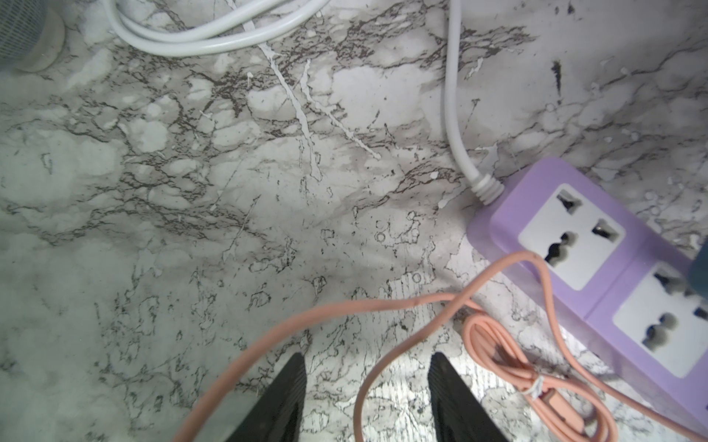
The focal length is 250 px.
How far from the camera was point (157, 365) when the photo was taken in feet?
0.51

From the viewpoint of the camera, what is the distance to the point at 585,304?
0.332ft

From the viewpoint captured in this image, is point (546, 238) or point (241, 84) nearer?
point (546, 238)

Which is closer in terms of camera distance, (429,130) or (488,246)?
(488,246)

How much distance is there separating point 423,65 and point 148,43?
0.18 m

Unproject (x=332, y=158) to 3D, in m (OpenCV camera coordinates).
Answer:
(-0.018, -0.038, 0.152)

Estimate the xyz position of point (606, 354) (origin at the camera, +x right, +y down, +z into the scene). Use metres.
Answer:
(0.113, 0.056, 0.114)

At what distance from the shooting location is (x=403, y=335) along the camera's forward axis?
14.0 cm

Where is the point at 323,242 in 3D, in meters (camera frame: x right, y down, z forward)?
(-0.023, 0.010, 0.149)

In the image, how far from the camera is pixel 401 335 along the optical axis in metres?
0.14

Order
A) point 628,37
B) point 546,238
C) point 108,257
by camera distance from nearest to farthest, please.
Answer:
1. point 546,238
2. point 628,37
3. point 108,257

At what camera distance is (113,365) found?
0.514 feet

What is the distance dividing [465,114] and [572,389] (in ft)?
0.48

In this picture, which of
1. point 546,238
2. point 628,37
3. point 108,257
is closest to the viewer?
point 546,238

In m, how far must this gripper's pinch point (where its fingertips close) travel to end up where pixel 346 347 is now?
0.05

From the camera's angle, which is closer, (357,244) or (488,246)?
(488,246)

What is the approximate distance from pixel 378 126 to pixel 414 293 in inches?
3.73

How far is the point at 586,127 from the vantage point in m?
0.14

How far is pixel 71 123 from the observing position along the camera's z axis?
172 mm

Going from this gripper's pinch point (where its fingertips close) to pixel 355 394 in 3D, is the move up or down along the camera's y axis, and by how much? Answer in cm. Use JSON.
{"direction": "down", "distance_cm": 4.0}

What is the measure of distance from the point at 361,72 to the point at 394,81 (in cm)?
2.2

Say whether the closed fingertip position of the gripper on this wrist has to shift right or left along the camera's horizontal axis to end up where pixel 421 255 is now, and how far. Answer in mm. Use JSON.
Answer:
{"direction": "right", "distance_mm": 34}

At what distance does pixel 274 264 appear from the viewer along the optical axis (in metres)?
0.15

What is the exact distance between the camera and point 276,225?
15.2cm

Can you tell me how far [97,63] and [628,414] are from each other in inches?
15.05

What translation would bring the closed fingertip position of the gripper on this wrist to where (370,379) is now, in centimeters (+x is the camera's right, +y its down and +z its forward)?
(0.4, 2.8, 3.8)

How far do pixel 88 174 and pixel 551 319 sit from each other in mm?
290
